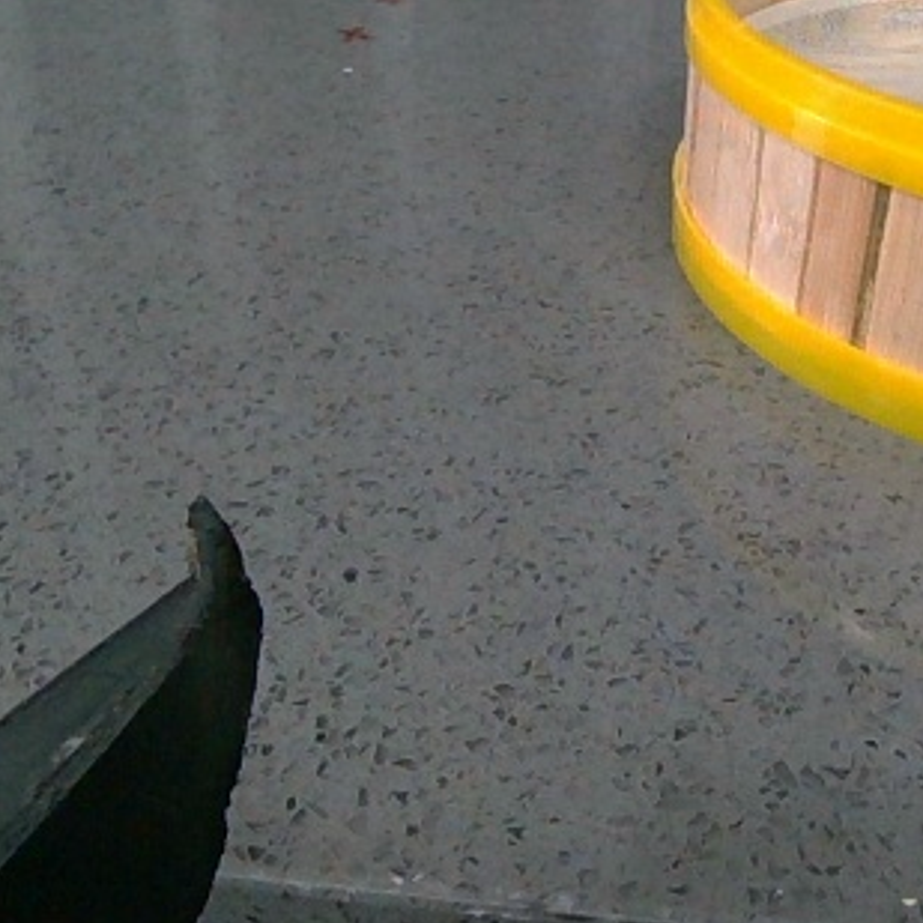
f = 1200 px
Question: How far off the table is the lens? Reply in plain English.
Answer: The camera is at 14.1cm.

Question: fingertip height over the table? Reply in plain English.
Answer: I'd estimate 7.0cm.

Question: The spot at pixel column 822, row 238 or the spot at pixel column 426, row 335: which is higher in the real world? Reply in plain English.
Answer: It's the spot at pixel column 822, row 238.

